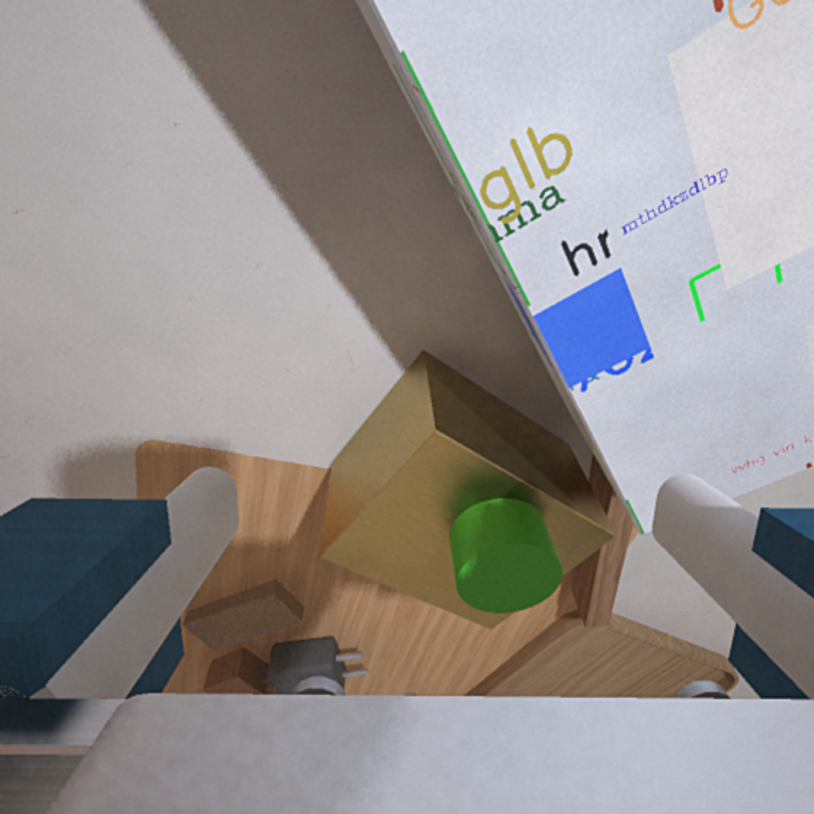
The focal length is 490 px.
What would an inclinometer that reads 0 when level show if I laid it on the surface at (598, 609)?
1 deg.
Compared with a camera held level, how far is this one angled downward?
57 deg.
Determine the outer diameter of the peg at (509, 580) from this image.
36 mm.
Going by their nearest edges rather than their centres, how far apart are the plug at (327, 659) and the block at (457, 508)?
112 mm.
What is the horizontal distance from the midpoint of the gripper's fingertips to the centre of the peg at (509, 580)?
67 mm.
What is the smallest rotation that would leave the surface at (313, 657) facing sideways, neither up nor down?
1 deg.
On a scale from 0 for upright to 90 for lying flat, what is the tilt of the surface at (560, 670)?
90 deg.
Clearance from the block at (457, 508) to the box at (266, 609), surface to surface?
90 mm.
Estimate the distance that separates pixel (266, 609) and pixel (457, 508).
161 mm.
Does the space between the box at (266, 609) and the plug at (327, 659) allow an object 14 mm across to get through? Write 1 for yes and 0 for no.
1
